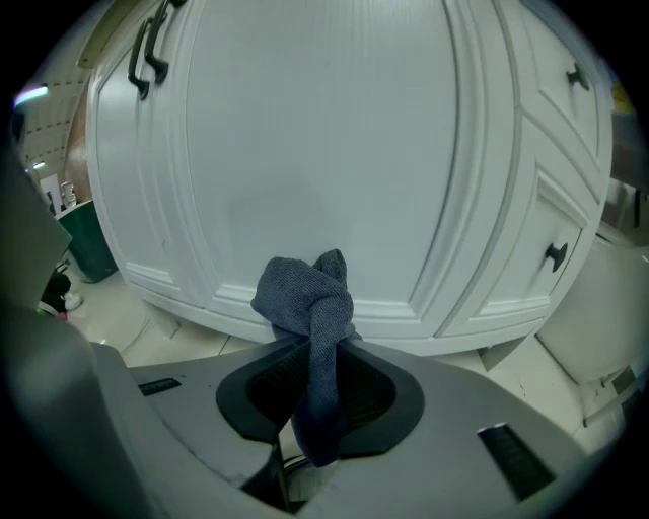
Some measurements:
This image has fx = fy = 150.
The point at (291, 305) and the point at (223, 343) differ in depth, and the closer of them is the point at (291, 305).
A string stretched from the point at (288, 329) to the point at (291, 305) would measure two centimetres.
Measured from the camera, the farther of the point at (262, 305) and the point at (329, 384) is the point at (262, 305).
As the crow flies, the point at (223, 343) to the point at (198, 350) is nine centimetres.
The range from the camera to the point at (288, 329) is ten centimetres.
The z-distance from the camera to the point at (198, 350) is thirty-three centimetres.
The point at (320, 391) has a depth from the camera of eight centimetres.
